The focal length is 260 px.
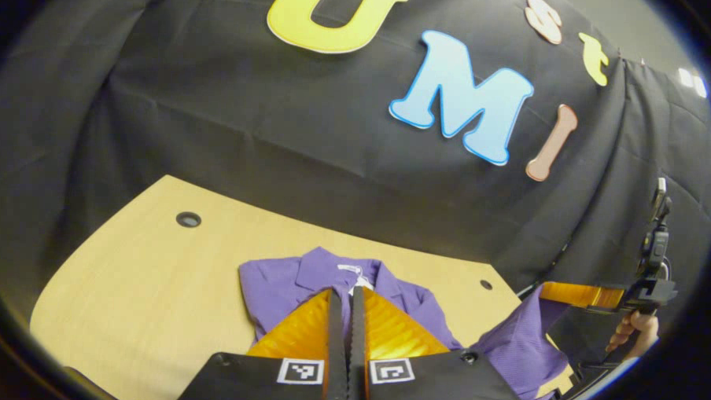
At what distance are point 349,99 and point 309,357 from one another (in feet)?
2.113

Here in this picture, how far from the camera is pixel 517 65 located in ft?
1.913

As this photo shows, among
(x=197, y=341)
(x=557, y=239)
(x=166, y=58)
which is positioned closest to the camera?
(x=197, y=341)

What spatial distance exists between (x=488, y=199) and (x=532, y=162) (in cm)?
22.9

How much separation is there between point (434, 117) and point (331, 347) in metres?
0.680

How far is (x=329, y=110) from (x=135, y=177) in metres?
0.740

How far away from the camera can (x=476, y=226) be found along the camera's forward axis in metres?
0.817

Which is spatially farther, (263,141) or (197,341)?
(263,141)

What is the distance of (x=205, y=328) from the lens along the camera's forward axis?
0.296 m

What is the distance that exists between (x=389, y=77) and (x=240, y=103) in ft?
1.357

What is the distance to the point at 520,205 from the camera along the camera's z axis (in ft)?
2.605

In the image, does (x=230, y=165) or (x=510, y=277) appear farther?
(x=510, y=277)

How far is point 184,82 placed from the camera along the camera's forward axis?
0.535 metres

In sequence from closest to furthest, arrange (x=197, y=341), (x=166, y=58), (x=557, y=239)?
(x=197, y=341)
(x=166, y=58)
(x=557, y=239)

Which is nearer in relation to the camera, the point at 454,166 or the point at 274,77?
the point at 274,77

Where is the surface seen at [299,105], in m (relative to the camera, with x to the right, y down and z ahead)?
(-0.147, -0.279, 0.605)

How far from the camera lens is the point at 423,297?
552 mm

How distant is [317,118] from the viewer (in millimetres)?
622

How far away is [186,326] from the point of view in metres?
0.279

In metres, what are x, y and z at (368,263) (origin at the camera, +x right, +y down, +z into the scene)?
(0.033, 0.182, 0.613)

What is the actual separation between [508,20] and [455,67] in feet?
1.175

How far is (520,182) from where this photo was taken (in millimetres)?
752

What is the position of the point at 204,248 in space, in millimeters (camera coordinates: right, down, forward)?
(-311, 121, 450)
